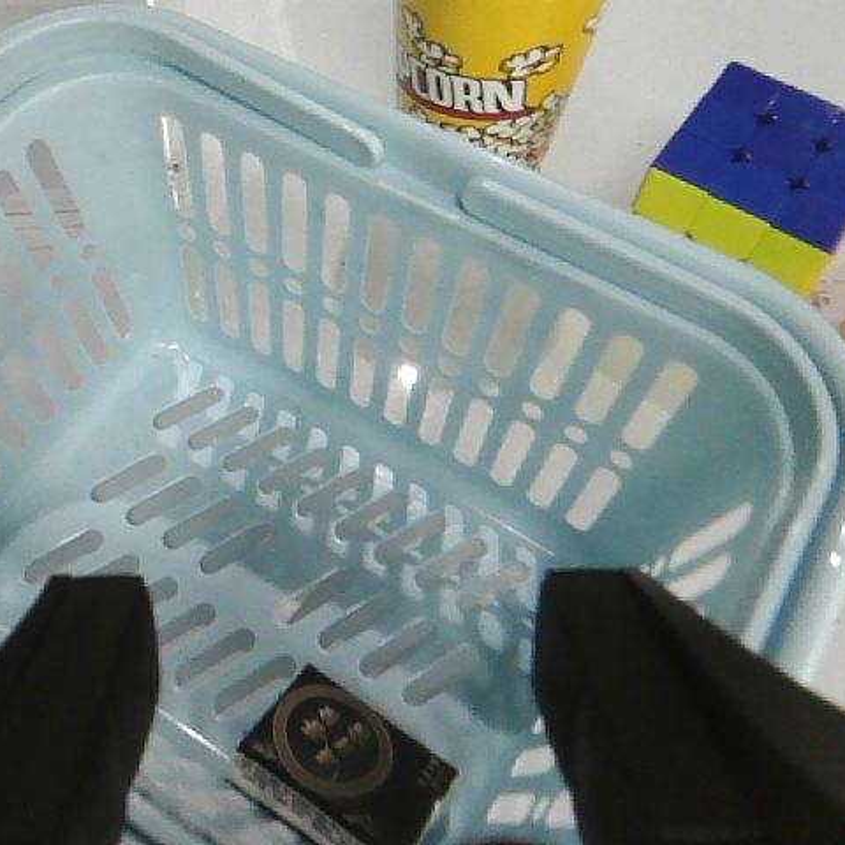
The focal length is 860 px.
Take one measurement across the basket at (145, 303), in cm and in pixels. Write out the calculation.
Physical size ≈ 21.4 cm
Edges: (132, 806), (430, 129)
Apparent size = √((430 - 132)² + (806 - 129)²) = 740 px
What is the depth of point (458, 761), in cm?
36.2
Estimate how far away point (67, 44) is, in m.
0.307
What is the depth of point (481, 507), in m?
0.411
